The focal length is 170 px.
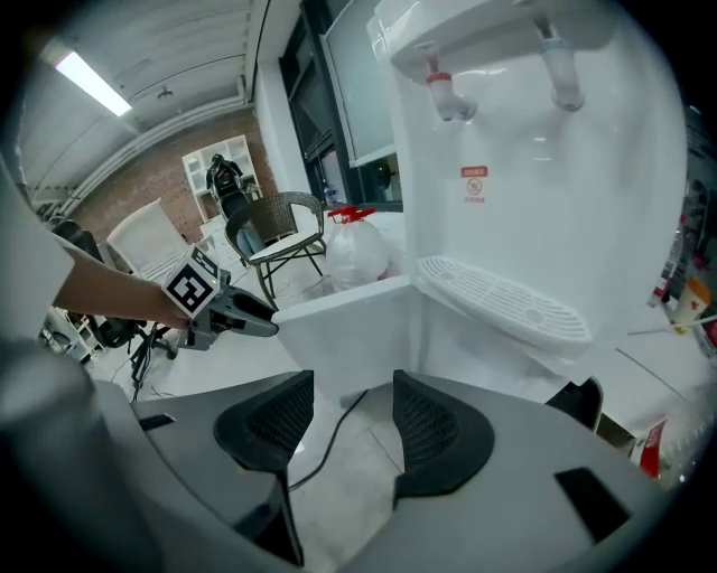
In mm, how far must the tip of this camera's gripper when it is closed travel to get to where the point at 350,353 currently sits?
288

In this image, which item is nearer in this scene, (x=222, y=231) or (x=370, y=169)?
(x=370, y=169)

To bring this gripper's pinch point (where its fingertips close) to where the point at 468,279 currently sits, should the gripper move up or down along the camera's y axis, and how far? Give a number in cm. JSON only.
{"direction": "up", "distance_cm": 6.3}

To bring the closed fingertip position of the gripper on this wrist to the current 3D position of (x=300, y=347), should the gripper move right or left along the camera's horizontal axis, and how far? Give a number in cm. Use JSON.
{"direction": "left", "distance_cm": 11.6}

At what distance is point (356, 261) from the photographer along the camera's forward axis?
0.611m

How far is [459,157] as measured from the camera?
0.152 meters

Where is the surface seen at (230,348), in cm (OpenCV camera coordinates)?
(-75.0, 35.8, 81.2)

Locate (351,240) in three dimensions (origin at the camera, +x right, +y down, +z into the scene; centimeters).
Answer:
(-3.0, -17.0, 59.9)

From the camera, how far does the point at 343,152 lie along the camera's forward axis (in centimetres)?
110.3

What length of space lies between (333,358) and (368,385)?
0.193 m

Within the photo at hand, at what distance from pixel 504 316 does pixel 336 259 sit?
578 millimetres

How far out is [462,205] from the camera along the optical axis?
0.182 m

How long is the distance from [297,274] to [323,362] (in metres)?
1.193

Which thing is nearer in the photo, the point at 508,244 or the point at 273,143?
the point at 508,244

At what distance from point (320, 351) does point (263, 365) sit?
536 millimetres

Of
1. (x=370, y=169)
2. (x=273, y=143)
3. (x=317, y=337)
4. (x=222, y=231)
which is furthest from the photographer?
(x=222, y=231)

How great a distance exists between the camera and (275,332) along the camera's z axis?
0.903ft

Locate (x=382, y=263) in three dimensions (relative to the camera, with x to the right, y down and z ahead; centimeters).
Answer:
(9.0, -9.1, 65.0)

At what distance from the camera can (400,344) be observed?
0.400m

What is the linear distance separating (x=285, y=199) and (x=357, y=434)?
4.007 ft

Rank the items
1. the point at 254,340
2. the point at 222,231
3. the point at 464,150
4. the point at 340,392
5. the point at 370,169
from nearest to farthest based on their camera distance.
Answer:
the point at 464,150
the point at 340,392
the point at 254,340
the point at 370,169
the point at 222,231

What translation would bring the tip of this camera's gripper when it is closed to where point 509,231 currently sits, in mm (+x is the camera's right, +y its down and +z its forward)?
(170, -114, 38)

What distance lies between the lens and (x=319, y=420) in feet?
1.491

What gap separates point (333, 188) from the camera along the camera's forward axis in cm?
174.3

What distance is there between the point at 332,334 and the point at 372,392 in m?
0.322

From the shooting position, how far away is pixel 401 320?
35.7cm

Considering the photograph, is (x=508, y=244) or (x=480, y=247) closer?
(x=508, y=244)
